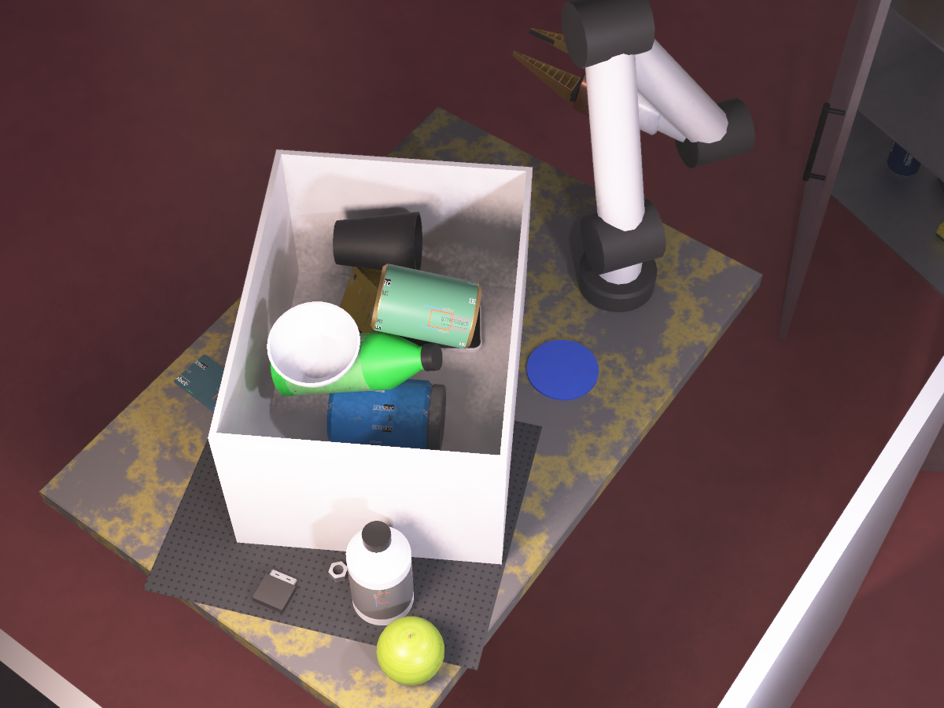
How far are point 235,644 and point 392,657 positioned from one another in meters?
0.910

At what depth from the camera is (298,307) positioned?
1526mm

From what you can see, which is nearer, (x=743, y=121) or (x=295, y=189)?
(x=295, y=189)

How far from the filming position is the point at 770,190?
2870 millimetres

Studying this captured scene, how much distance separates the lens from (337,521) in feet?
4.990

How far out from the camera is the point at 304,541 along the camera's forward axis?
156.7 cm

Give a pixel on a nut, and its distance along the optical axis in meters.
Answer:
(337, 566), 1.559 meters

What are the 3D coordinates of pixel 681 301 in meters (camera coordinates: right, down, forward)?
(0.267, -0.067, 1.787)

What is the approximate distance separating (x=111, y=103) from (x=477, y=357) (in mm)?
1595

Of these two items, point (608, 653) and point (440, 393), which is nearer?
point (440, 393)

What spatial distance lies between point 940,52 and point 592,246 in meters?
1.366

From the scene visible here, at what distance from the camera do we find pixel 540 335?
175.5 centimetres

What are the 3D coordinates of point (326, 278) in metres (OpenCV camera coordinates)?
(-0.187, -0.098, 1.803)

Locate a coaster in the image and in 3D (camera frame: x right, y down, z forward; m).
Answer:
(562, 370), at (0.112, 0.020, 1.719)

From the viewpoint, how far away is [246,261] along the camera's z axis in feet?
9.039

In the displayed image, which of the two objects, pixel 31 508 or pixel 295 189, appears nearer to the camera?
pixel 295 189

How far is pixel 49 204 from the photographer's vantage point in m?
2.841

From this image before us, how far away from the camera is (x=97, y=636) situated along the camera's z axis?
229.0cm

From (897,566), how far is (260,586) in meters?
1.268
